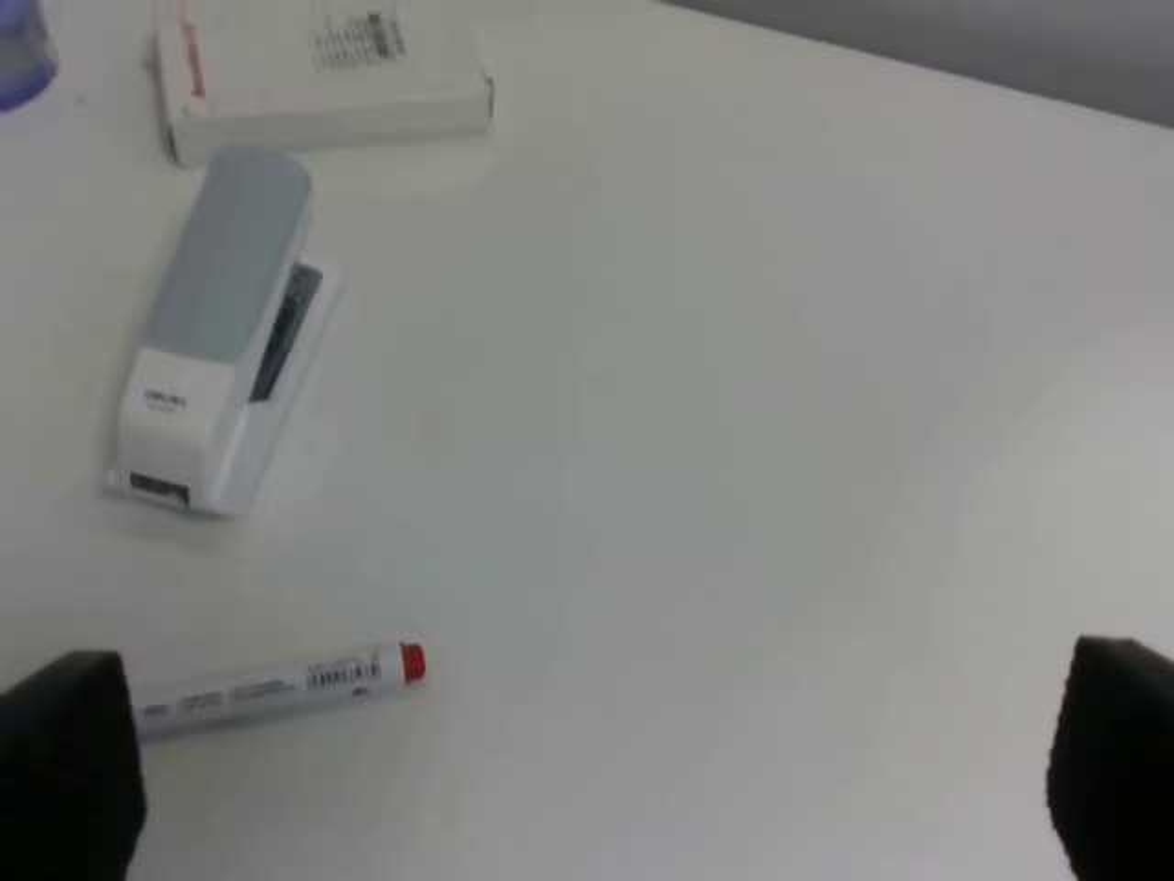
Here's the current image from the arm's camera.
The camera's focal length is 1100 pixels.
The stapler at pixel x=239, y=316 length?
I'd guess 14.1 cm.
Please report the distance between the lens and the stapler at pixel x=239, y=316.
I'd estimate 41.5 cm.
